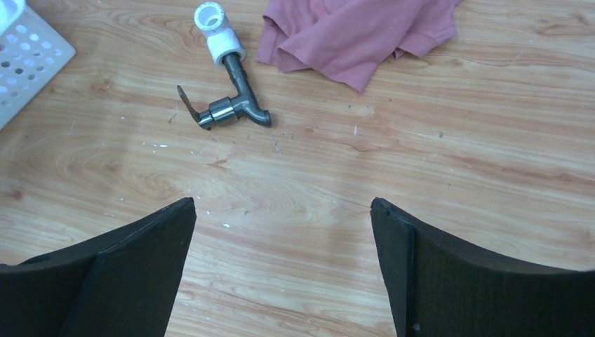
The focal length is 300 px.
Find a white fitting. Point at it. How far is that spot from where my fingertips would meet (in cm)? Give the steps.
Where the fingertips would meet: at (282, 206), depth ≈ 14.9 cm
White fitting: at (211, 21), depth ≈ 33.3 cm
Forward = object depth − fingertip depth = 33.3 − 14.9 = 18.4 cm
Right of the fingertips ≈ -8.6 cm
Down from the fingertips ≈ -18.1 cm
Total distance = √(forward² + right² + down²) = √(18.4² + (-8.6)² + (-18.1)²) = 27.2 cm
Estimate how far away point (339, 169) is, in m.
0.329
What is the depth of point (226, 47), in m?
0.335
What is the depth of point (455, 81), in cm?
33.3
